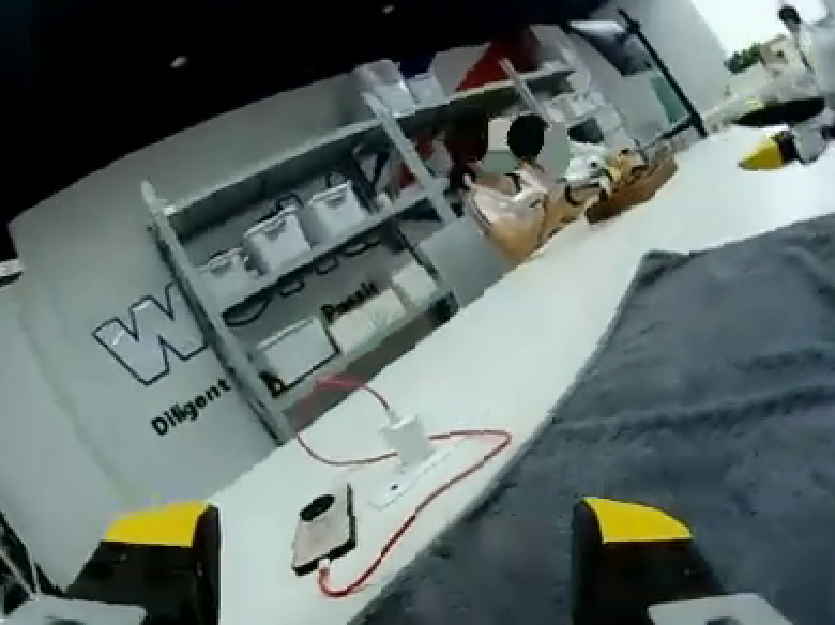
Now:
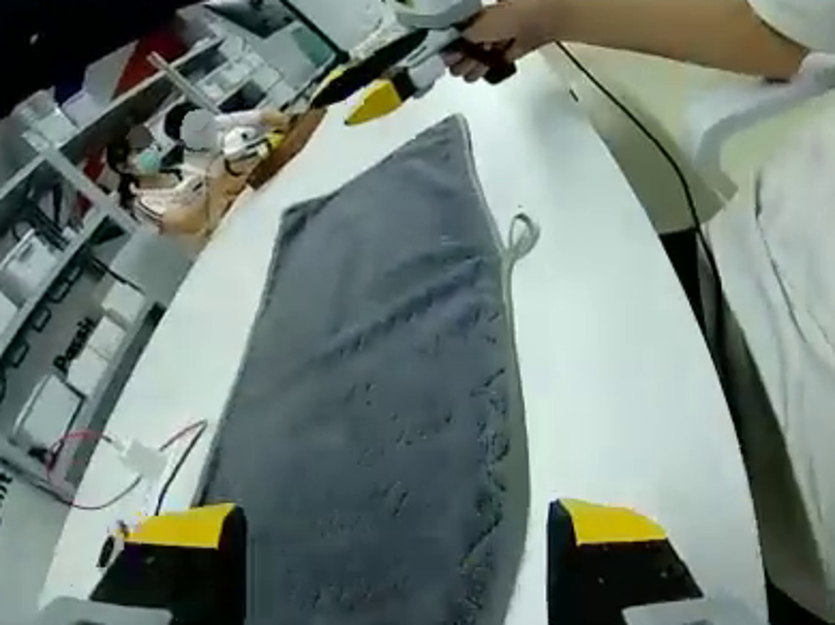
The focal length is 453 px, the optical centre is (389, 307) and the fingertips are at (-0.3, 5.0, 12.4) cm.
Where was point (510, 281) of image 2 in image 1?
out of view
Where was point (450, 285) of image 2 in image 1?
out of view
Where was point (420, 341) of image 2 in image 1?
[795, 439]
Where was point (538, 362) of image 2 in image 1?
out of view
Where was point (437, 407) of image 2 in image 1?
[805, 514]
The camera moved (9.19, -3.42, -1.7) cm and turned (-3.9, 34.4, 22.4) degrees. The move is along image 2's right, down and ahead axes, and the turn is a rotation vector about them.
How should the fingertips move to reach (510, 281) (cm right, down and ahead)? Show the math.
Same point in image 1: out of view, so can't triangulate
Depth by eye: about 29.8 cm
Right of the camera: about 8.2 cm
Down from the camera: about -1.8 cm
From the fingertips = (right, down, depth) - fingertips = (8.2, -1.8, 29.8) - (-0.3, 5.0, 12.4) = (8.5, -6.8, 17.4) cm
Is that point where the fingertips would close? no
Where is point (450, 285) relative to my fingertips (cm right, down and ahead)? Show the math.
Same point in image 1: out of view, so can't triangulate
Depth by eye: about 33.4 cm
Right of the camera = (x - centre x) * depth / focal length = (450 - 389) * 33.4 / 453 = 4.5 cm
Down from the camera = (y - centre y) * depth / focal length = (285 - 307) * 33.4 / 453 = -1.6 cm
From the fingertips = (right, down, depth) - fingertips = (4.5, -1.6, 33.4) - (-0.3, 5.0, 12.4) = (4.8, -6.6, 21.0) cm
Is that point where the fingertips would close? no
